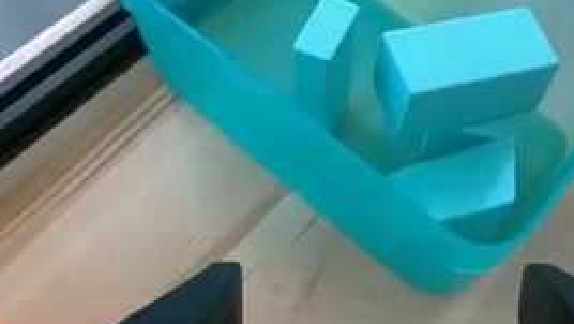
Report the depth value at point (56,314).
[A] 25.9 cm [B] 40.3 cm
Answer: A
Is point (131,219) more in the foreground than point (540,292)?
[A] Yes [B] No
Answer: B
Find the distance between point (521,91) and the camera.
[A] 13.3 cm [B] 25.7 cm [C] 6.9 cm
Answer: B
